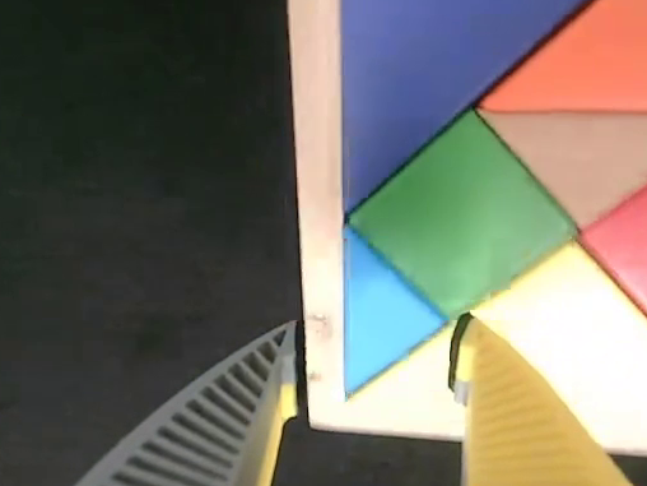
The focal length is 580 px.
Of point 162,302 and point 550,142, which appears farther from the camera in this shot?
point 162,302

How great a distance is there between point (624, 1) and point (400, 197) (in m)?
0.058

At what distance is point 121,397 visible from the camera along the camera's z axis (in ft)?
0.580

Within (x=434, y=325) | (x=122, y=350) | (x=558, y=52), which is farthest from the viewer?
(x=122, y=350)

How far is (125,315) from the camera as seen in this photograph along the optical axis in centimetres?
16.3

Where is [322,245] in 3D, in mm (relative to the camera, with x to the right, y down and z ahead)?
(0, 1, 143)

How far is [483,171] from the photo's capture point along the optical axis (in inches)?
5.03

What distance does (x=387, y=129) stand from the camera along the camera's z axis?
12.7 cm

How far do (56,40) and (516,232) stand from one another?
11.2cm

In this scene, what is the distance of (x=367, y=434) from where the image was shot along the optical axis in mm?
168

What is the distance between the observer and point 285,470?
0.594ft

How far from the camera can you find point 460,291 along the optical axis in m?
0.141

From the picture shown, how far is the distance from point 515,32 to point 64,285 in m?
0.130

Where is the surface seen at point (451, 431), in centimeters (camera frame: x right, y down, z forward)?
(3.6, 5.3, 16.2)

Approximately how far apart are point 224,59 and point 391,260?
0.060m

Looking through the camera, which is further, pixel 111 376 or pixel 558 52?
pixel 111 376

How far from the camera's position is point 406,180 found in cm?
13.2

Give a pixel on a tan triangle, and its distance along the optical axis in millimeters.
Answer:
(603,157), 122 millimeters

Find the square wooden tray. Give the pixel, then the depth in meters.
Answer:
(311, 144), 0.132 meters
